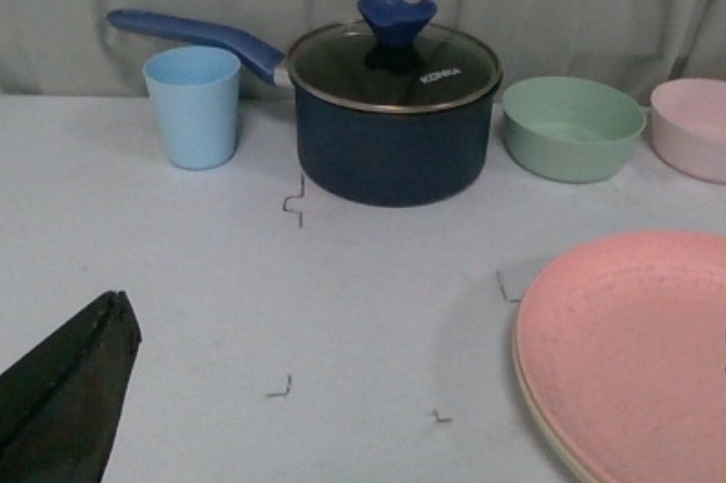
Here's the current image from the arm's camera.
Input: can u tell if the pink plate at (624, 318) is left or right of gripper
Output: right
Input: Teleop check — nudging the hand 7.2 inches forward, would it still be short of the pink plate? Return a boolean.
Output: true
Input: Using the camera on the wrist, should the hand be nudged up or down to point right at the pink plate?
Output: down
